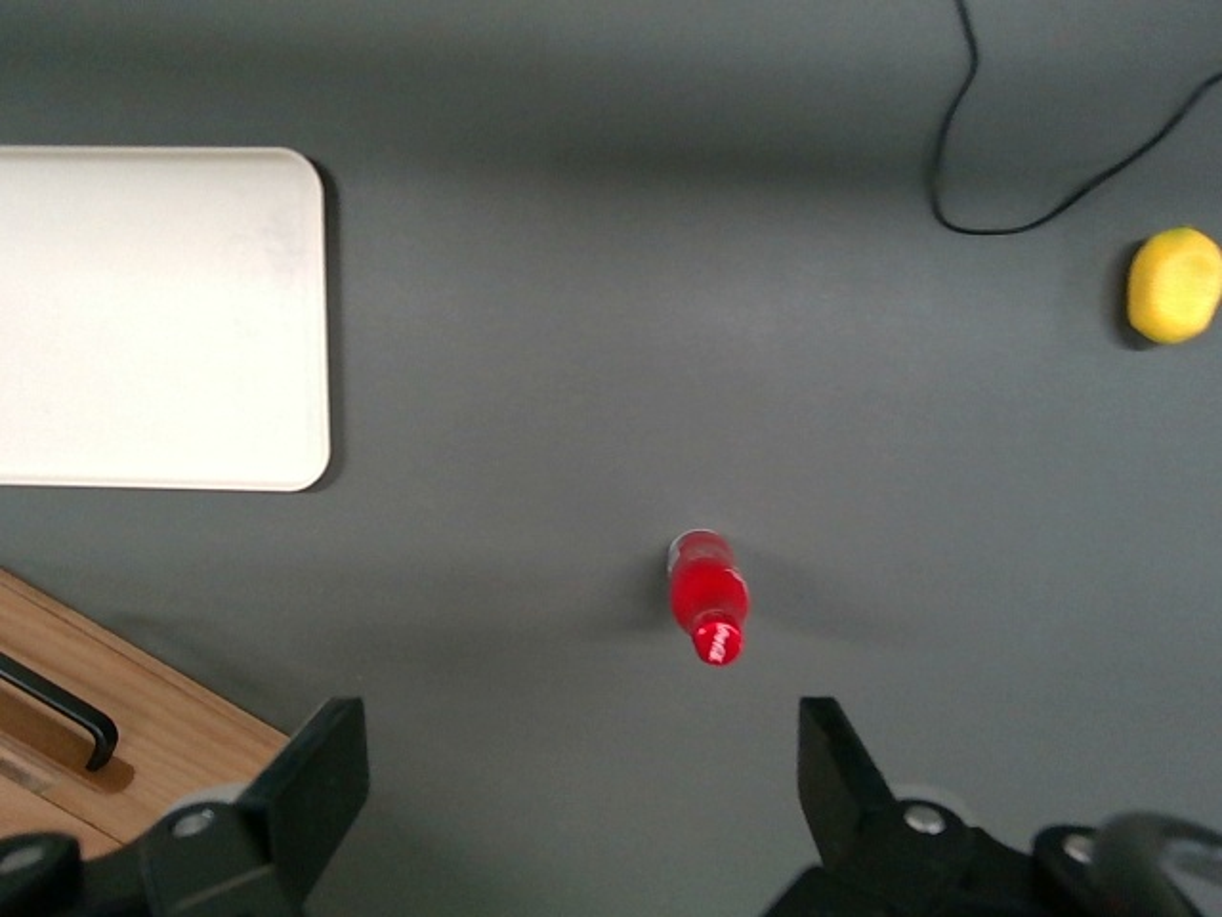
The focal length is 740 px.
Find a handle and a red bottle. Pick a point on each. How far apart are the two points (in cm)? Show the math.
Handle: pixel (14, 673), depth ~ 48.9 cm
Red bottle: pixel (711, 602), depth ~ 44.2 cm
Difference across the image ~ 46.4 cm
Depth difference = 48.9 - 44.2 = 4.7 cm
Straight-line distance = sqrt(difference across the image**2 + depth difference**2) = sqrt(46.4**2 + 4.7**2) = 46.6 cm
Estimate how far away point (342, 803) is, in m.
0.132
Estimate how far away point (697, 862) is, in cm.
63.2
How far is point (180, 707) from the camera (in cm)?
58.9
